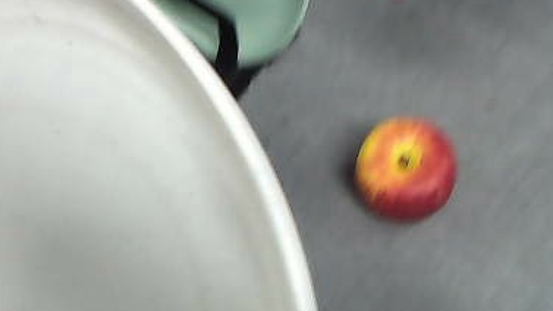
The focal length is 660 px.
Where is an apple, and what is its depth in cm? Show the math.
Location: (405, 165)
Opposite edges: (405, 118), (405, 219)
Apparent span = 219 - 118 = 101 px
Actual span ≈ 7.4 cm
Depth = focal length × actual span / apparent span = 660 × 7.4 / 101 = 48.4 cm
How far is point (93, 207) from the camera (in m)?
0.164
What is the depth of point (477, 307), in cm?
47.9
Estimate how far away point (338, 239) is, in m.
0.505
